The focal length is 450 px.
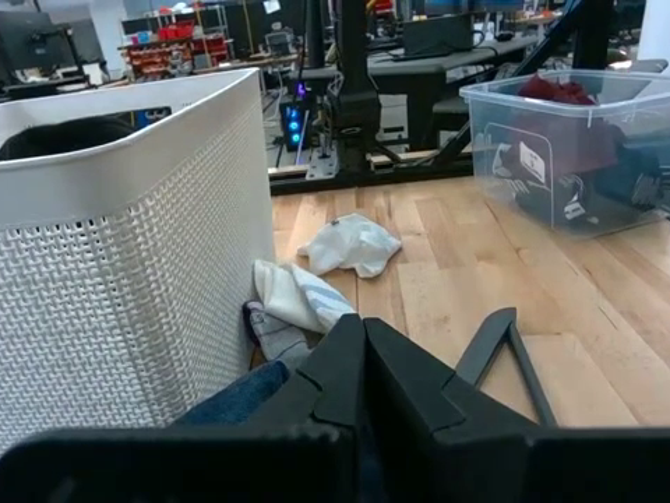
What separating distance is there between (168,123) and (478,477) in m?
0.20

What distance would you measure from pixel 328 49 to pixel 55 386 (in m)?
0.63

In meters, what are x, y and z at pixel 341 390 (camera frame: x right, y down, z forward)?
(0.001, 0.021, 0.068)

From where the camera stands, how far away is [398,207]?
0.59 meters

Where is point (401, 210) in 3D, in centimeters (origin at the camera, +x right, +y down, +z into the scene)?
(8.4, -5.3, 58.2)

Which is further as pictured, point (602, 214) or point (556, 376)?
point (602, 214)

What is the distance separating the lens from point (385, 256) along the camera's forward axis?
0.47 meters

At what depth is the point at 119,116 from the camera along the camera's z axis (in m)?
0.49

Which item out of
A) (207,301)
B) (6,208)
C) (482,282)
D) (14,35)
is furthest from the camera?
(14,35)

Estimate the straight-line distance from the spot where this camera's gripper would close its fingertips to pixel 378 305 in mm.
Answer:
299

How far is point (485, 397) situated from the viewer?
0.07 meters

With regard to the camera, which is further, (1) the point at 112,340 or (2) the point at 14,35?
(2) the point at 14,35

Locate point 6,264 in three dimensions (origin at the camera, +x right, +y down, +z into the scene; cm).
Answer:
(-13.2, 0.5, 17.5)

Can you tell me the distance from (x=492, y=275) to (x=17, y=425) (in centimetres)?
37.1

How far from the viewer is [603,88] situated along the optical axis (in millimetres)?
597

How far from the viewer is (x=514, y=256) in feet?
1.46

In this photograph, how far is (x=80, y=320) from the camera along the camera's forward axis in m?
0.19

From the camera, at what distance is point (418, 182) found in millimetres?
695

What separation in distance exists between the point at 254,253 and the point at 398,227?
8.06 inches

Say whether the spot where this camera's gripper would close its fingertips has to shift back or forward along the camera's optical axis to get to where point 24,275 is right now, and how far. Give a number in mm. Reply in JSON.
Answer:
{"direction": "forward", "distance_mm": 68}

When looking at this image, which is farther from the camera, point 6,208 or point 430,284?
point 430,284

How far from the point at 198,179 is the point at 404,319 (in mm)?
213

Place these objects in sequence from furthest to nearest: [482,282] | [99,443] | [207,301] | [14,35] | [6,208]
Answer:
[14,35], [482,282], [207,301], [6,208], [99,443]

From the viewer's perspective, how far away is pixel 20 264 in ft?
0.58

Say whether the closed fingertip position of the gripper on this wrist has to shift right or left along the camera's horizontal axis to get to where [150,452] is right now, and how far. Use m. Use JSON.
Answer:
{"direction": "left", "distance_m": 0.021}

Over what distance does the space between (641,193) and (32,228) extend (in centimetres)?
54.0

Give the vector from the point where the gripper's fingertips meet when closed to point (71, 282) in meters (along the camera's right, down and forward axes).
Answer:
(-0.115, -0.007, 0.072)
